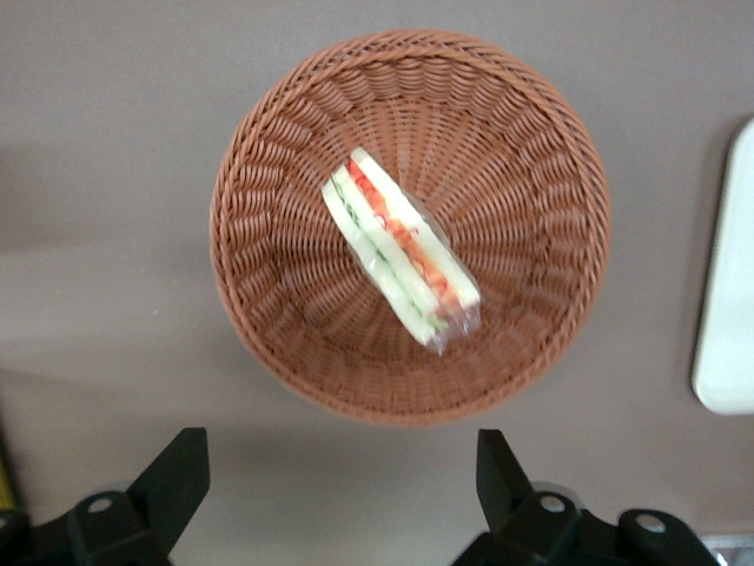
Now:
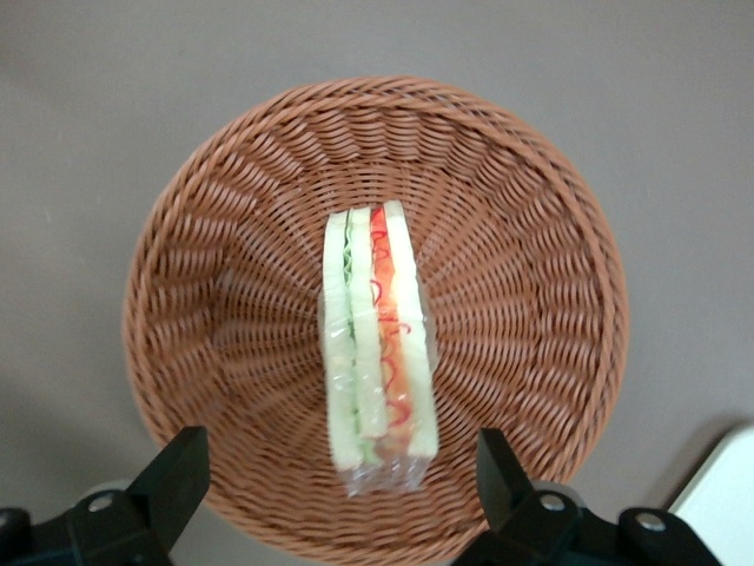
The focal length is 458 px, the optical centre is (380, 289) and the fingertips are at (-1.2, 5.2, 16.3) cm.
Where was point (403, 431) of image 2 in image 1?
[449, 296]
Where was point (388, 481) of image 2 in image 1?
[459, 332]
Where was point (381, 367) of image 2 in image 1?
[413, 266]
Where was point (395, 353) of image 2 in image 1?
[416, 251]
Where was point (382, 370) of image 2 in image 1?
[414, 268]
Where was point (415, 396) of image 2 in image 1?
[443, 269]
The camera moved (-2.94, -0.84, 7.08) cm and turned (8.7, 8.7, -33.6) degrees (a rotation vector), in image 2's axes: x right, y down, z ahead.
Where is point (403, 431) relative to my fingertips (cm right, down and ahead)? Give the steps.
Match in image 1: (449, 296)
Lens distortion: small
With the camera's turn undone = (449, 296) rotated by (-8.7, -8.7, 33.6) degrees = (348, 380)
Parallax in x = 348 - 403 = -55 px
Pixels from centre = 348 - 380 = -32 px
Depth = (focal length · move right - pixels from centre · move ahead) / parallax = (458 · (-2.94) - (-32) · 7.08) / (-55) = (-1346.52 - (-226.56)) / (-55) = -1119.96 / (-55) = 20.4 cm
Right of the camera = (x - centre x) · depth / focal length = (403 - 380) · 20.4 / 458 = 1.0 cm
Down from the camera = (y - centre y) · depth / focal length = (431 - 289) · 20.4 / 458 = 6.3 cm
Offset = (right, down, depth) - fingertips = (1.0, 6.3, 20.4) - (-1.2, 5.2, 16.3) = (2.2, 1.1, 4.1) cm
Would closing now pinch that exact spot? no
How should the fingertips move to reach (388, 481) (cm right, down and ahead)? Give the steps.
Match in image 1: (459, 332)
Lens distortion: small
With the camera's turn undone = (459, 332) rotated by (-8.7, -8.7, 33.6) degrees = (336, 417)
Parallax in y = 417 - 481 = -64 px
Pixels from centre = 417 - 289 = 128 px
Depth = (focal length · move down - pixels from centre · move ahead) / parallax = (458 · (-0.84) - 128 · 7.08) / (-64) = (-384.72 - 906.24) / (-64) = -1290.96 / (-64) = 20.2 cm
Right of the camera = (x - centre x) · depth / focal length = (388 - 380) · 20.2 / 458 = 0.4 cm
Down from the camera = (y - centre y) · depth / focal length = (481 - 289) · 20.2 / 458 = 8.5 cm
Offset = (right, down, depth) - fingertips = (0.4, 8.5, 20.2) - (-1.2, 5.2, 16.3) = (1.6, 3.3, 3.9) cm
Would closing now pinch that exact spot? no
